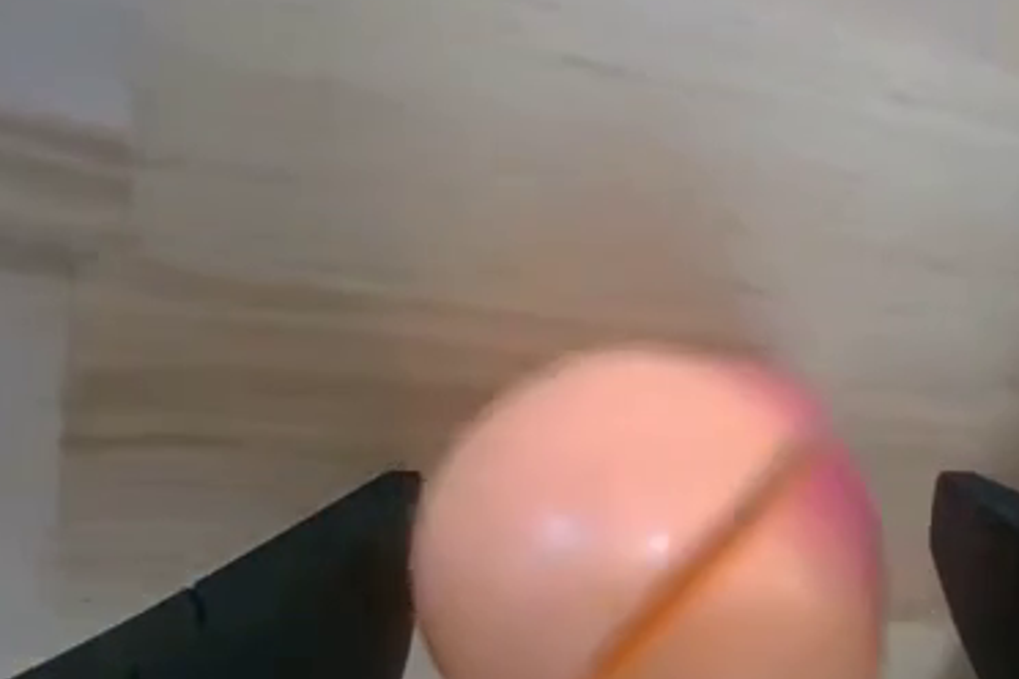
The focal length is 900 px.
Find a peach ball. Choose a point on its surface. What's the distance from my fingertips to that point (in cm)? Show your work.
Where the fingertips would meet: at (707, 508), depth ≈ 10.9 cm
Peach ball: at (645, 540), depth ≈ 9.0 cm
Forward = object depth - fingertip depth = 9.0 - 10.9 = -1.9 cm
Right of the fingertips ≈ -0.8 cm
Down from the fingertips ≈ 0.0 cm
Distance = √(forward² + right² + down²) = √((-1.9)² + (-0.8)² + 0.0²) = 2.1 cm
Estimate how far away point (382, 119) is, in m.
0.097
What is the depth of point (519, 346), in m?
0.111
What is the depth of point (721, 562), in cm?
9.3
